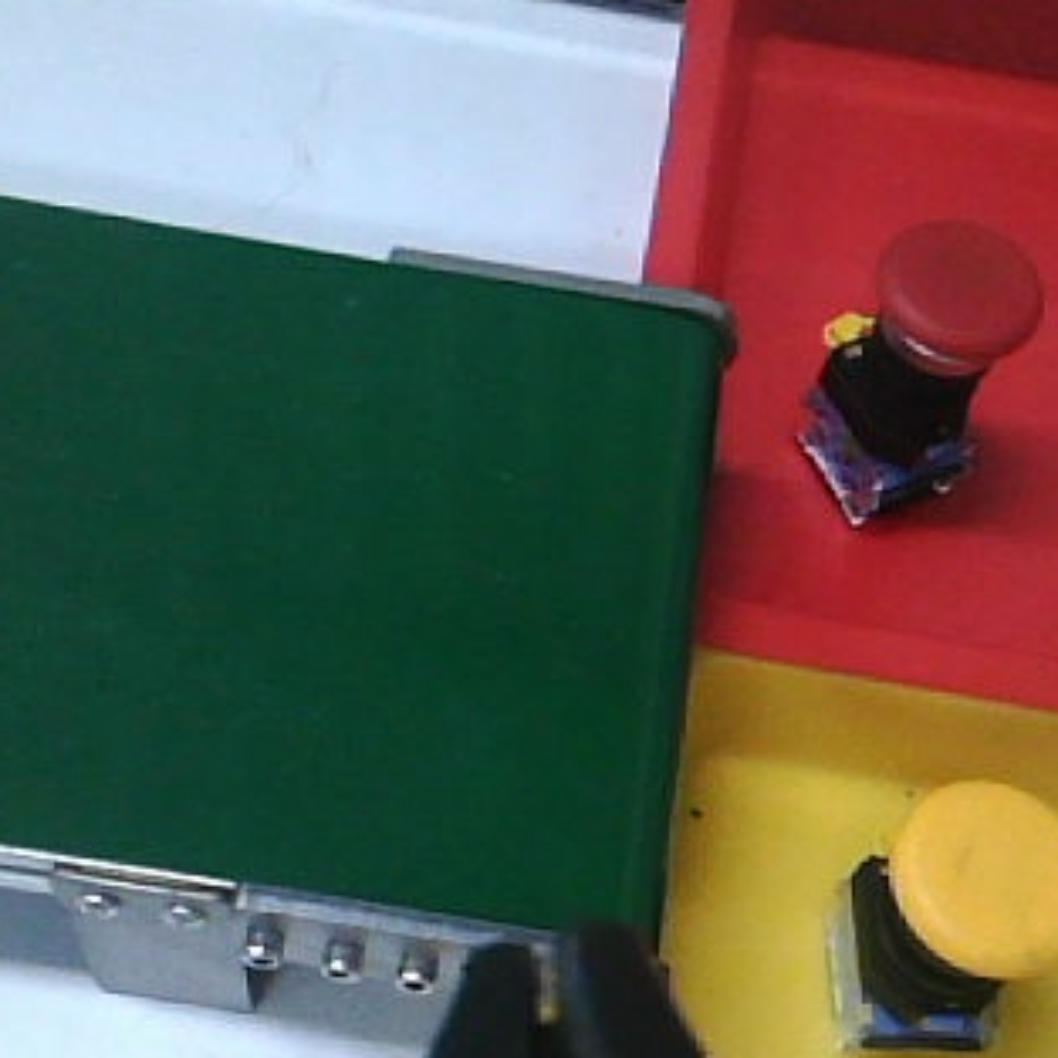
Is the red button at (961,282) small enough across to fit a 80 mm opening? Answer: Yes.
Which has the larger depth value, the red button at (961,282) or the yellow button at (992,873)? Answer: red button
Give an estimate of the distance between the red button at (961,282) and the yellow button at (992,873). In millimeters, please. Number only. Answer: 137
